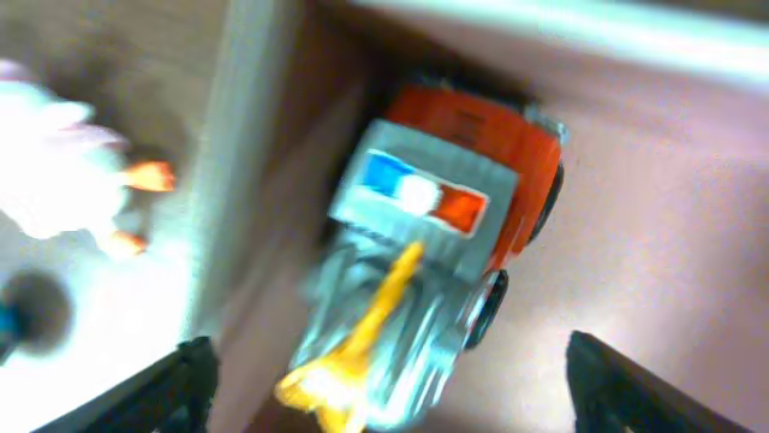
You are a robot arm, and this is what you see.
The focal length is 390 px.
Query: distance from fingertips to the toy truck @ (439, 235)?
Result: 3.3 centimetres in a straight line.
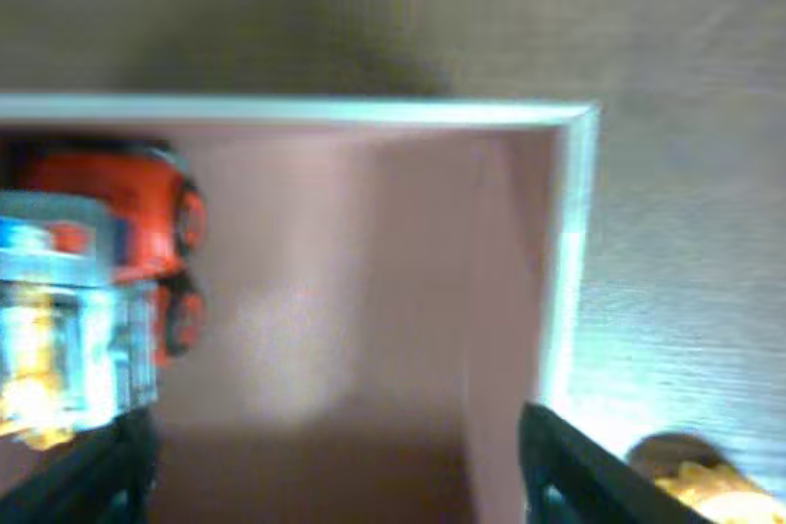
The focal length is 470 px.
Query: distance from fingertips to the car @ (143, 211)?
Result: 11.9 centimetres in a straight line.
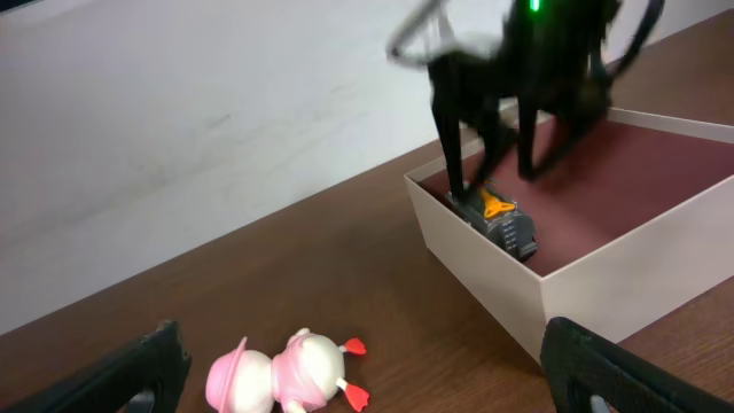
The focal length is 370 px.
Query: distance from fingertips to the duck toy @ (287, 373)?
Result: 21.0 centimetres in a straight line.
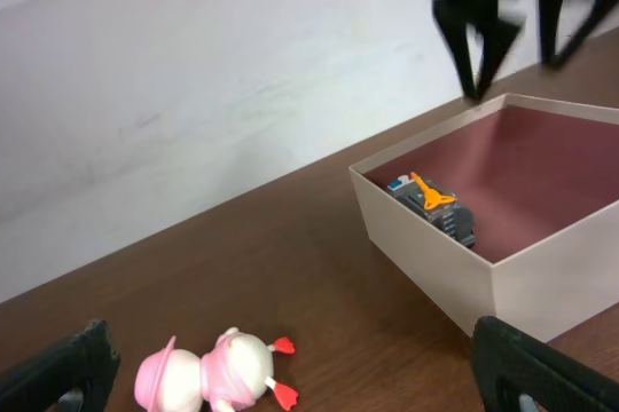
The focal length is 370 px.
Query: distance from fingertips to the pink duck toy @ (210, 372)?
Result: 21.6 centimetres in a straight line.
